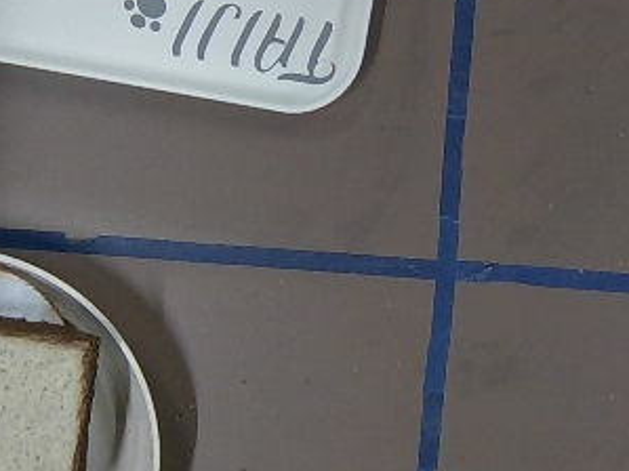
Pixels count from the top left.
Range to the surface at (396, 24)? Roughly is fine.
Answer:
Approximately 48cm
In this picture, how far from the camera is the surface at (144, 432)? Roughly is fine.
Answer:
Approximately 49cm
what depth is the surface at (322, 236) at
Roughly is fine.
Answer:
Approximately 49cm
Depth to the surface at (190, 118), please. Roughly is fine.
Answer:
Approximately 48cm
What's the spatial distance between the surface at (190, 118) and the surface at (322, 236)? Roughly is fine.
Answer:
Approximately 9cm
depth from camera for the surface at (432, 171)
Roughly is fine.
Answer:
Approximately 48cm
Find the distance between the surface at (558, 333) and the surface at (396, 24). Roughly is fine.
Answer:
Approximately 17cm
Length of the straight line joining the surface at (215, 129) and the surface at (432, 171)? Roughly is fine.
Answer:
Approximately 11cm
